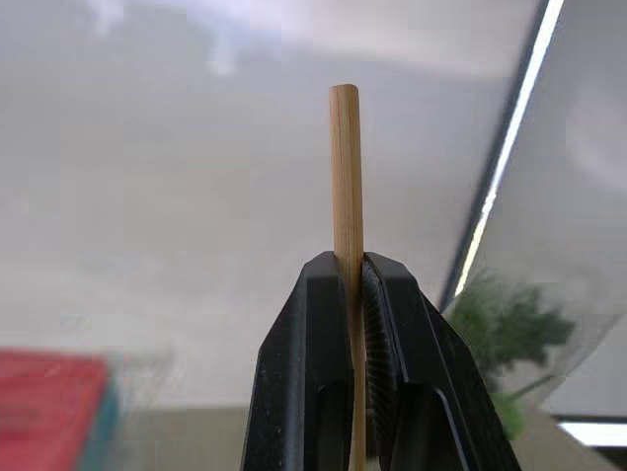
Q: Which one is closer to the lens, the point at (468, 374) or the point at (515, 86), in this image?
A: point at (468, 374)
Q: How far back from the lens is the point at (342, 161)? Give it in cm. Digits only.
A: 9.9
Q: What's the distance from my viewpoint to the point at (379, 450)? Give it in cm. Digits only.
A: 7.1
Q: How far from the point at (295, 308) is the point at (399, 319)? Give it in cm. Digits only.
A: 1.9
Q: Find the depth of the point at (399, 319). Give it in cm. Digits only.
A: 7.0
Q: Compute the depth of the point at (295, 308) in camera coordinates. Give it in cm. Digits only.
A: 7.3
